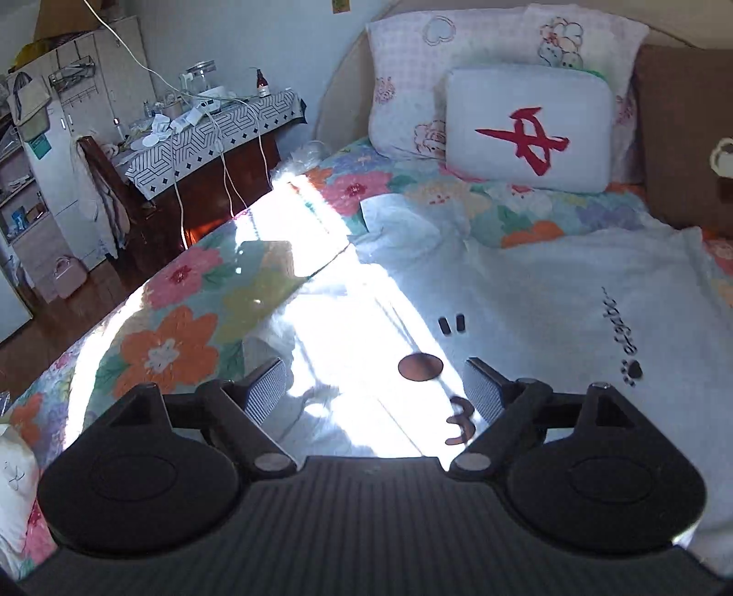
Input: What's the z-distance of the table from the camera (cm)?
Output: 101.1 cm.
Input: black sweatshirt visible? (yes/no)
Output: No.
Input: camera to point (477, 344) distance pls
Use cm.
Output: 37.6 cm.
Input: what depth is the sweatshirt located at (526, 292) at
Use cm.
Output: 41.4 cm.
